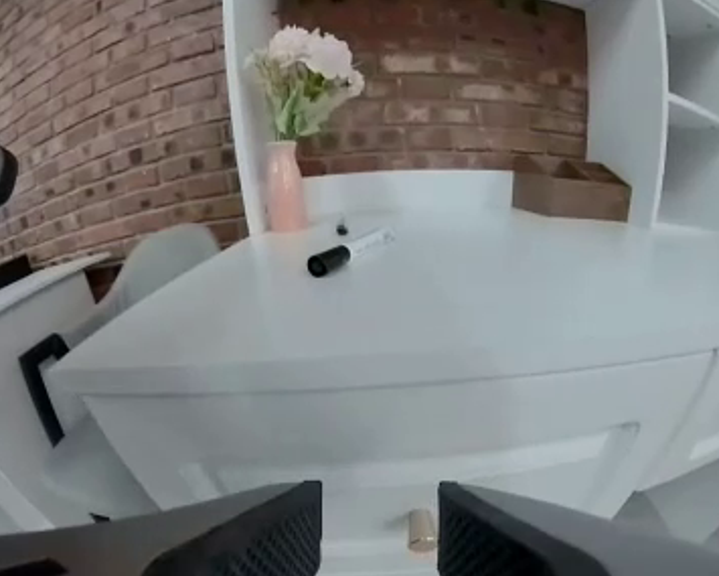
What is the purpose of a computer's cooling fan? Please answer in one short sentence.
It moves air to carry heat away from the components.
Estimate the distance that separates the surface at (310, 112) and the small pale knob @ (422, 528). Tell me briefly.
Looks like 481 mm.
Would you say the surface at (432, 130) is behind the surface at (557, 270), depth-wise, from the camera's view?
yep
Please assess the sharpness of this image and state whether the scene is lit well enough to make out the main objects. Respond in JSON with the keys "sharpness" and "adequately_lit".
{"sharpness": "slightly soft", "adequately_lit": true}
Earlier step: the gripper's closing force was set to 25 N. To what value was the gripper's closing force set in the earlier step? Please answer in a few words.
It was 25 N.
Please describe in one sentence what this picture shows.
The picture shows a gripper facing a white piece of furniture with a drawer, on top of which are a black-capped marker, a pink vase of pale flowers and a brown open box, with a brick wall behind.
Which is closer: the small pale knob @ (422, 528), the surface at (535, 86)? Answer in a sentence.
It looks like the small pale knob @ (422, 528) is nearer.
Under 300 mm from the camera, the surface at (310, 112)?
nope
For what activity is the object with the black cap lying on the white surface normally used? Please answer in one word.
Writing
